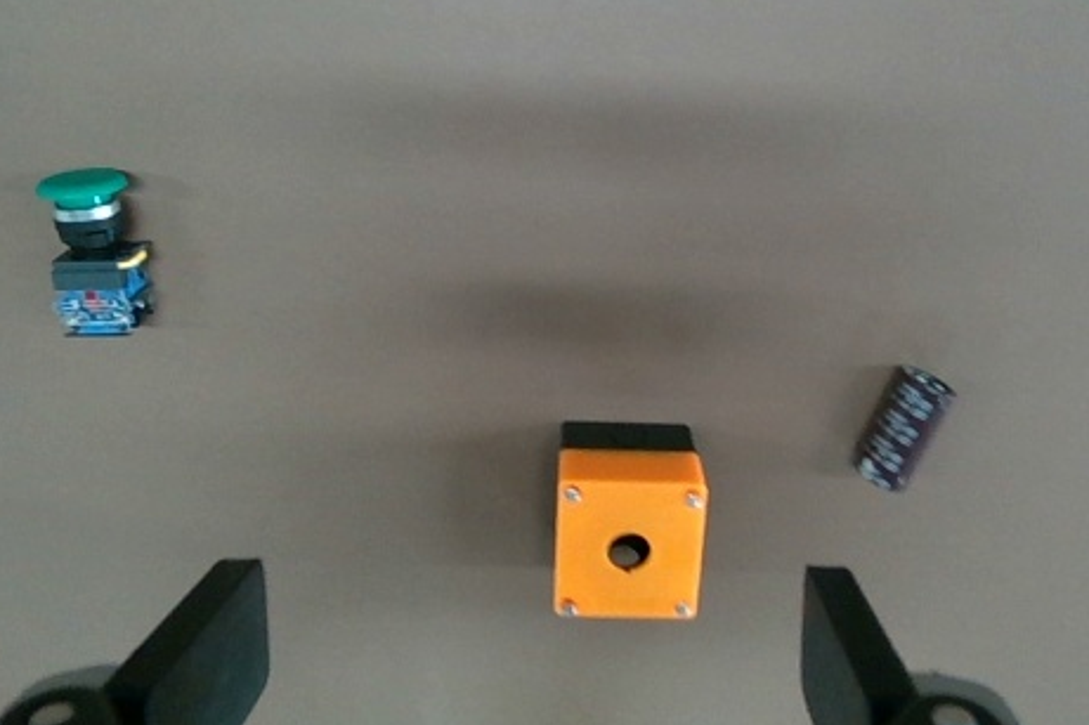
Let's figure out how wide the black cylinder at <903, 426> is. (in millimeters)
~34 mm
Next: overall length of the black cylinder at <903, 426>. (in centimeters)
~6 cm
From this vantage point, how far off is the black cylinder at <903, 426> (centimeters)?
~48 cm
